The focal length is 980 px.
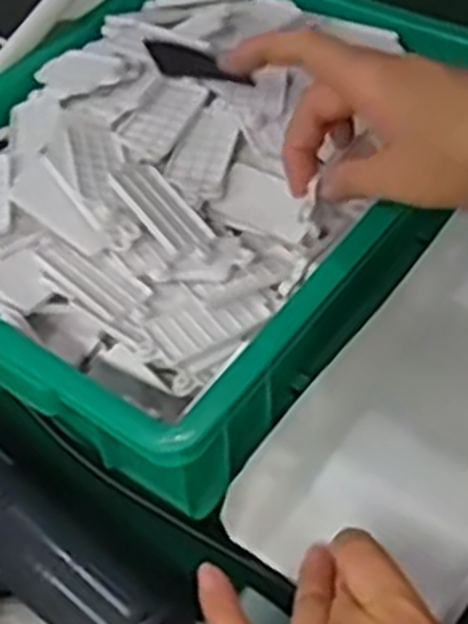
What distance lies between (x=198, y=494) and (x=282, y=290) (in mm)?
107

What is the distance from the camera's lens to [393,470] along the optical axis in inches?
19.19

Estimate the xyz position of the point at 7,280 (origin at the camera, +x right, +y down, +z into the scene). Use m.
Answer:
(-0.117, -0.016, 0.503)

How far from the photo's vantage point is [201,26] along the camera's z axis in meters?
0.576

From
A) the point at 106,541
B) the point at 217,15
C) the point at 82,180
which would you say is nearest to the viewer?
the point at 106,541

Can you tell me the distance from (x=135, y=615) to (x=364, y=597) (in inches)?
3.92

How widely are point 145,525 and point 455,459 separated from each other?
0.154 m

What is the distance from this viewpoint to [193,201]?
0.522 m

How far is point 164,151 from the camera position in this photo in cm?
53.7

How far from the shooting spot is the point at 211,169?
52.7 cm

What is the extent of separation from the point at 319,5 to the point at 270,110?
0.405ft

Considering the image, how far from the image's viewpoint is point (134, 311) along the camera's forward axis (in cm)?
48.7

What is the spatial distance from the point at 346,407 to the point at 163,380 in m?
0.101

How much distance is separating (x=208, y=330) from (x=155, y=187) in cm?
8.9

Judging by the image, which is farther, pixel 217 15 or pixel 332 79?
pixel 217 15

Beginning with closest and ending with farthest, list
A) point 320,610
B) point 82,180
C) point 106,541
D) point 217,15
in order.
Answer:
point 320,610, point 106,541, point 82,180, point 217,15

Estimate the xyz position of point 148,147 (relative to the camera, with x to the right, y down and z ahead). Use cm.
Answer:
(-4.7, -9.1, 53.5)

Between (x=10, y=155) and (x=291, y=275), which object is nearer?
(x=291, y=275)

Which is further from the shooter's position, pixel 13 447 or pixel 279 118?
pixel 279 118

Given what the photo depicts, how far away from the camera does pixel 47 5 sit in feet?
1.984

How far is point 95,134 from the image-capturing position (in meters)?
0.537

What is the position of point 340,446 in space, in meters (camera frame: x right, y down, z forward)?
(0.053, 0.067, 0.500)

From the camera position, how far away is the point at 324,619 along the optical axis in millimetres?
388
